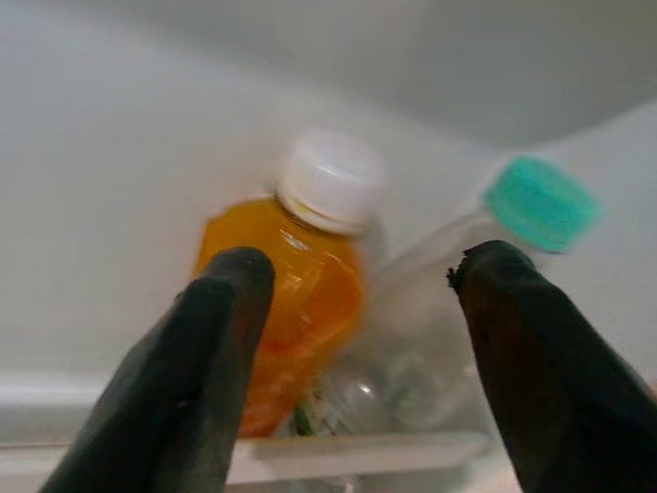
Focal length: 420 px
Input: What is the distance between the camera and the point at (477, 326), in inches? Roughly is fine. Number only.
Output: 4
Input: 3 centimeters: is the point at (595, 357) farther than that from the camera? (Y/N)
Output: Y.
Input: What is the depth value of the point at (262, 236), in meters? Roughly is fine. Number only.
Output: 0.12
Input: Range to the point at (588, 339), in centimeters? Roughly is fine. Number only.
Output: 6
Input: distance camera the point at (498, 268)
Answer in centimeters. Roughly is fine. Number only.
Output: 9
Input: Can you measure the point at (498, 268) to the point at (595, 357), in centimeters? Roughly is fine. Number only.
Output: 3
